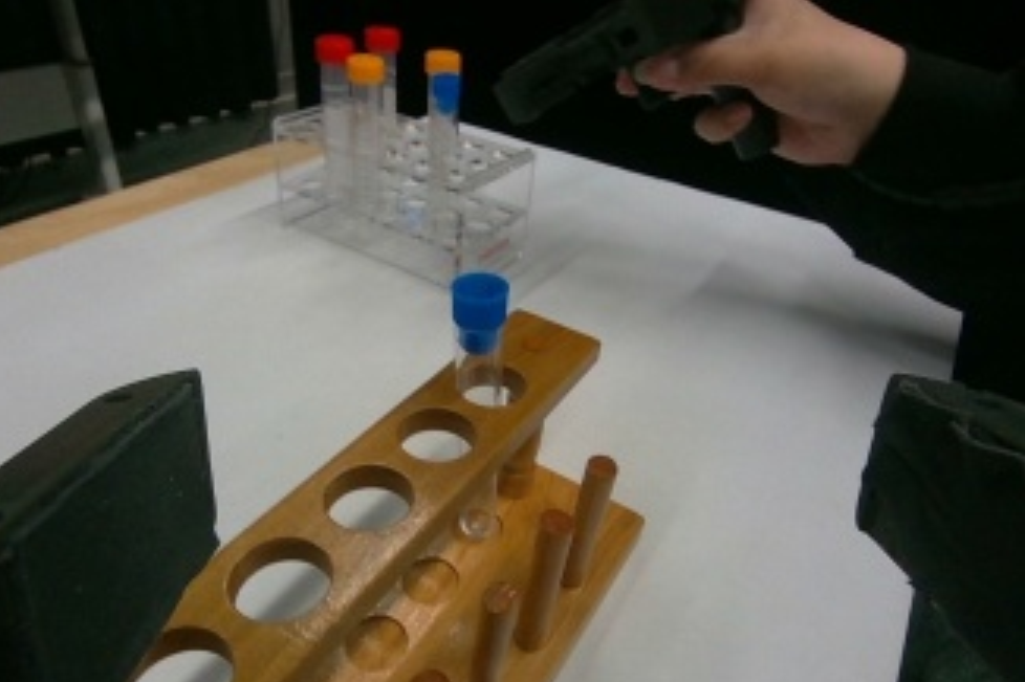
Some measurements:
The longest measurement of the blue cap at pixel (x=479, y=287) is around 0.02 m.
